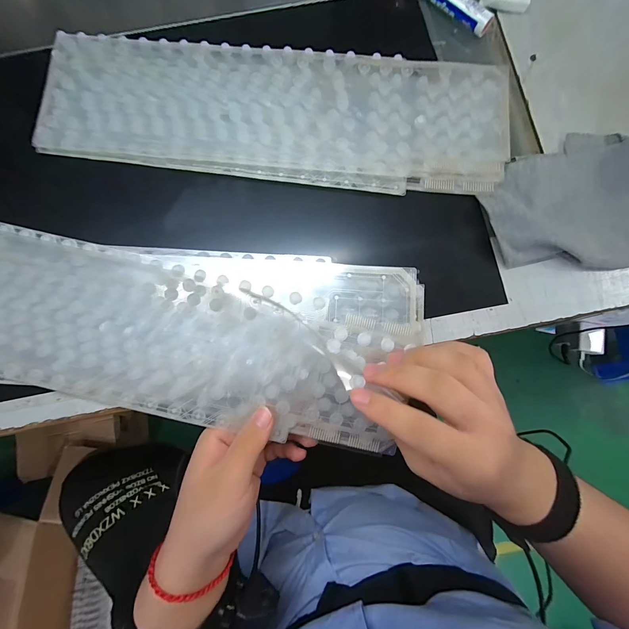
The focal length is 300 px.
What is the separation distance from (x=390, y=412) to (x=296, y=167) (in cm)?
21.1

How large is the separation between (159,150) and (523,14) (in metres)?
0.37

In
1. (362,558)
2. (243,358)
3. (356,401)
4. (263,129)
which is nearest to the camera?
(356,401)

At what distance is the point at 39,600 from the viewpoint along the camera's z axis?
0.79m

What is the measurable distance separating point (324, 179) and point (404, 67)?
129 mm

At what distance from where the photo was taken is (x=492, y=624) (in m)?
0.21

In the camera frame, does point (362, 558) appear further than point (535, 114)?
Yes

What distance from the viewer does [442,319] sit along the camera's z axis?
24.8 centimetres

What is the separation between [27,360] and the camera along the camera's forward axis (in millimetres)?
241

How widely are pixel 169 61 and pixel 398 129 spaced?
0.22m

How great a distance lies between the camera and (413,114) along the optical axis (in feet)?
0.86

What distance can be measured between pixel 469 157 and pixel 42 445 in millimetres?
1250

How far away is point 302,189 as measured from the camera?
0.26m

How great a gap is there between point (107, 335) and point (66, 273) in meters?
0.06

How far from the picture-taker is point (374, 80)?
26.8 cm

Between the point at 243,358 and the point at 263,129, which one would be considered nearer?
the point at 243,358

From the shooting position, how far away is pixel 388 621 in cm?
22.7

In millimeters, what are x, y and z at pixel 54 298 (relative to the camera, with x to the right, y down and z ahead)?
(-213, -13, 246)

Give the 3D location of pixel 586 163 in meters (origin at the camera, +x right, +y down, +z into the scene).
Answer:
(0.237, -0.132, 0.262)

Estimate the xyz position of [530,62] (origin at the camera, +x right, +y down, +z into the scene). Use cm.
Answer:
(20.5, -24.0, 28.5)

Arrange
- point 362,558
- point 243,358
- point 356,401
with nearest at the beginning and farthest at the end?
point 356,401, point 243,358, point 362,558

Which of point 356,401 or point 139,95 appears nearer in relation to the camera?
point 356,401

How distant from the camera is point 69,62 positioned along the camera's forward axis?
0.906 ft
